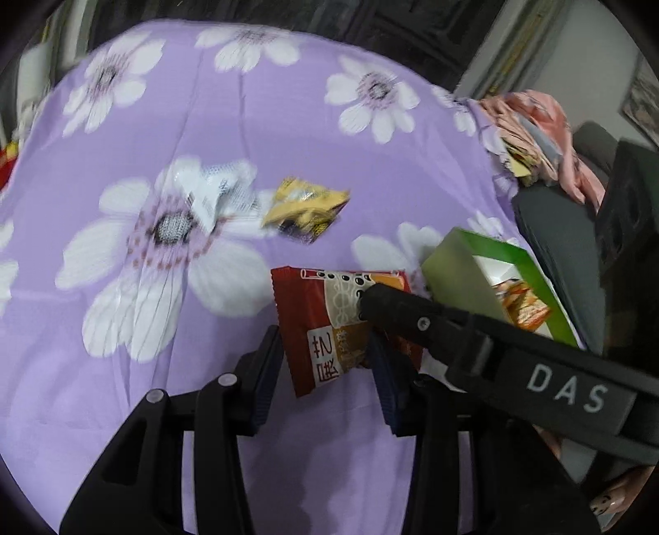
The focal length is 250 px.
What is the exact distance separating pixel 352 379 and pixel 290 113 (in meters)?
0.45

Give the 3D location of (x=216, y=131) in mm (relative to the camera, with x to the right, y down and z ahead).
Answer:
(-181, -218, 326)

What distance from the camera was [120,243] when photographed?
0.17 m

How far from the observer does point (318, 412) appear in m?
0.15

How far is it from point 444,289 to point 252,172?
0.27 meters

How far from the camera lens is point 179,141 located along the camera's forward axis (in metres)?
0.29

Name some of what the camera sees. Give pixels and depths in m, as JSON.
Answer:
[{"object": "white-and-silver packet", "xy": [218, 189], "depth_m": 0.203}, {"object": "crumpled yellow snack packet", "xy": [305, 210], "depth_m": 0.219}, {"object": "open green cardboard box", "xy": [515, 264], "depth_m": 0.332}]

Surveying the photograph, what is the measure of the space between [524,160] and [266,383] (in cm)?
86.9

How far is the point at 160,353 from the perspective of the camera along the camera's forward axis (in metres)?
0.14

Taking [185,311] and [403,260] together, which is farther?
[403,260]

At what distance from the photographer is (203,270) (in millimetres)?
193

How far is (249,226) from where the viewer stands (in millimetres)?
242

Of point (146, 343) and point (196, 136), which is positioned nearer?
point (146, 343)

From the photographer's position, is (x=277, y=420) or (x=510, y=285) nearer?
(x=277, y=420)

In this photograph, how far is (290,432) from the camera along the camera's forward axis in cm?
13.9

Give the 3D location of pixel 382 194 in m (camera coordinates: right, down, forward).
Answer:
(0.082, -0.119, 0.378)

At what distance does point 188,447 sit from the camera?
10.9 centimetres

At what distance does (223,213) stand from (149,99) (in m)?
0.33
